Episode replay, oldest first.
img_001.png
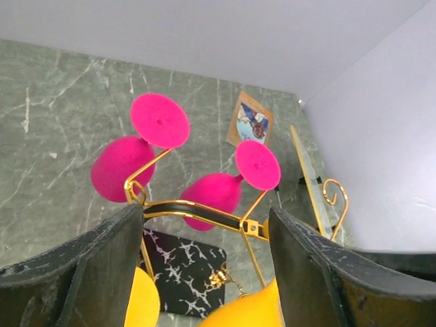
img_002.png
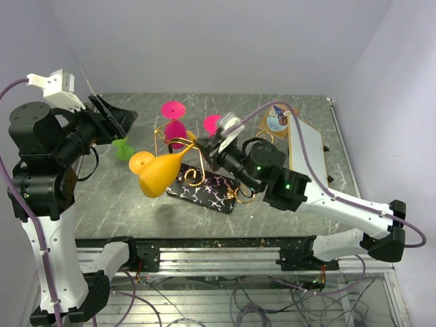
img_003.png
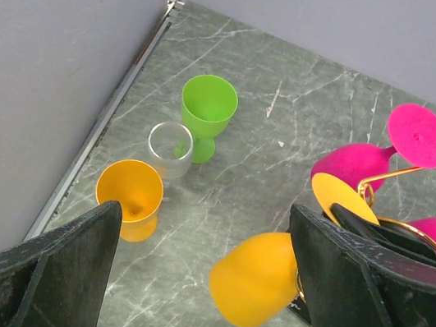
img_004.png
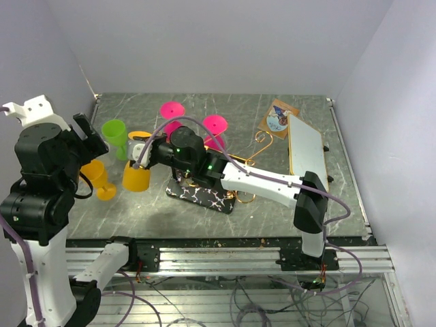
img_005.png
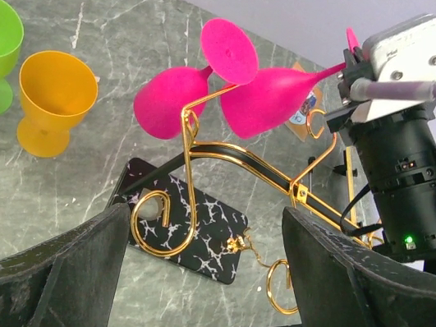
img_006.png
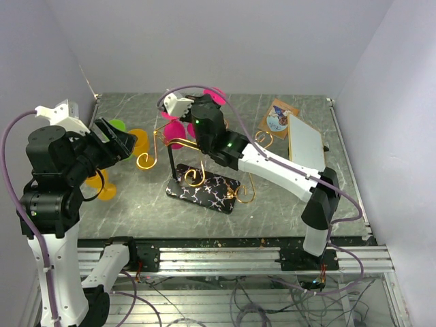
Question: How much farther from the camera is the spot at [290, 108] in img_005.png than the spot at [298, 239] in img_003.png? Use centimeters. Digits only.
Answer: 26.2

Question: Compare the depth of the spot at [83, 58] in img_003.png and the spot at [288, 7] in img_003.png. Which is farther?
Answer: spot at [288, 7] in img_003.png

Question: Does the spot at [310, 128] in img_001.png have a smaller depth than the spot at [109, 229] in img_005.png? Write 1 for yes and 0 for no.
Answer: 0

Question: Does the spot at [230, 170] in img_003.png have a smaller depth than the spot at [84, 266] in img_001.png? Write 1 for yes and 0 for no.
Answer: 0

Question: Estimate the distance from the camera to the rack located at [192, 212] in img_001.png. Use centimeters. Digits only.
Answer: 36.3

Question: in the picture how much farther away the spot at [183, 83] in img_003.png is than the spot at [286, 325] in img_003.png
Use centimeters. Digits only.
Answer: 14.5

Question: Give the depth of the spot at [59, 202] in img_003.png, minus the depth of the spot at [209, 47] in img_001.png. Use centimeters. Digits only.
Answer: -27.4

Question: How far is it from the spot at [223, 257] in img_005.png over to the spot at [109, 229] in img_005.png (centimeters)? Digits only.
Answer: 49.4

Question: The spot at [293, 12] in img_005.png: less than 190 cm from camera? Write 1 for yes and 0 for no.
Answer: 1

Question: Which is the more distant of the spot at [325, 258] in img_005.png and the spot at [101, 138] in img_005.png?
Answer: spot at [101, 138] in img_005.png

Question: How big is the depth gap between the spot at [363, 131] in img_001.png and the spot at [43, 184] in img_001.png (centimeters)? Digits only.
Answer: 41.1

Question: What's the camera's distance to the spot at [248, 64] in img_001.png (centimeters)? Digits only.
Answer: 92.7

